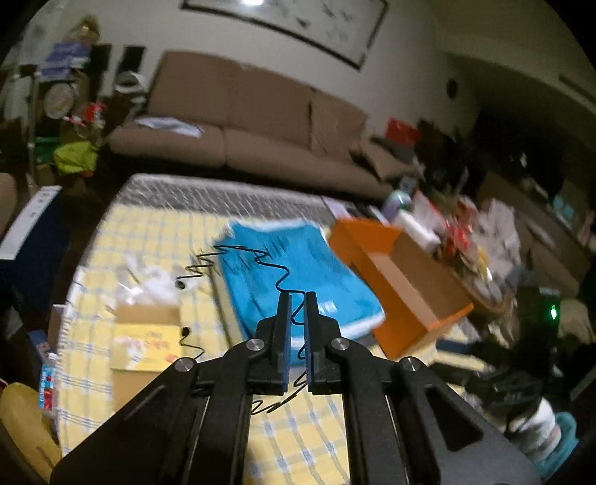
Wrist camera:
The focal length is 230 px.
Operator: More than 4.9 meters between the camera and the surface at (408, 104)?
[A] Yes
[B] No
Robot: B
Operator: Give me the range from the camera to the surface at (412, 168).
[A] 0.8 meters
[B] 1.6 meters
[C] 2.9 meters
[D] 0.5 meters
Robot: B
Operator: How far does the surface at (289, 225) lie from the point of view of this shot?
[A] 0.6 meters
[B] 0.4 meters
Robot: B
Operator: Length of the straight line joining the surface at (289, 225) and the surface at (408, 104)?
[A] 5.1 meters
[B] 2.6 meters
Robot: B
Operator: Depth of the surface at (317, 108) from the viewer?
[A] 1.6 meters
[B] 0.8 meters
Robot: A
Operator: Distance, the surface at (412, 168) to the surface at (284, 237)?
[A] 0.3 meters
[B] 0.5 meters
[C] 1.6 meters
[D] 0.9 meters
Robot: C
